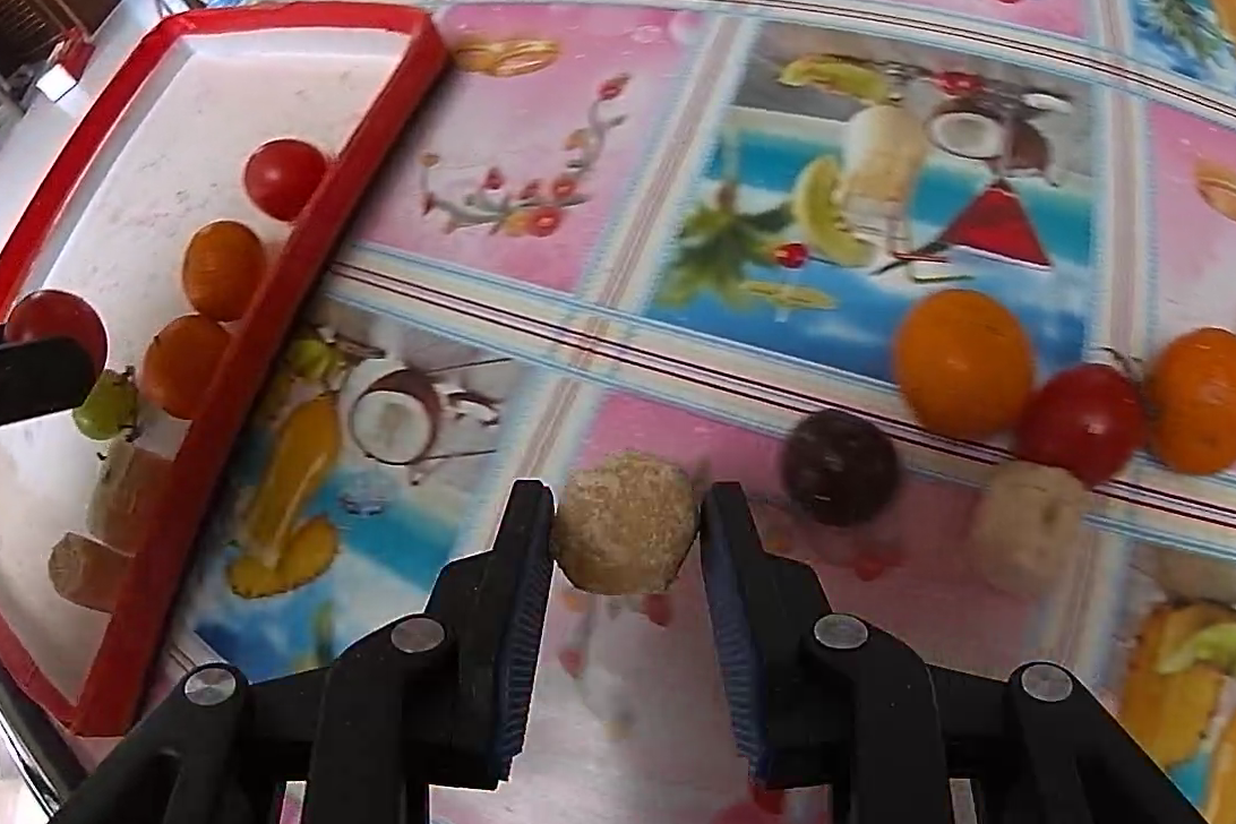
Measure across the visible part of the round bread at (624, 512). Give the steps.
True size ≈ 2.4 cm
Opposite edges: (624, 453), (624, 593)
Size in pixels = 593 − 453 = 140 px
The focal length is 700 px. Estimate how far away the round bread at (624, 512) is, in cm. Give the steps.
Distance from the camera = focal length × true size ÷ size in pixels = 700 × 2.4 ÷ 140 = 12.0 cm
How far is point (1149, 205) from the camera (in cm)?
16.8
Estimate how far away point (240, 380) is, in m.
0.20
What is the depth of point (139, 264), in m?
0.25
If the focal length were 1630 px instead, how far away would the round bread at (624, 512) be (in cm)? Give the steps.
Distance from the camera = focal length × true size ÷ size in pixels = 1630 × 2.4 ÷ 140 = 27.9 cm
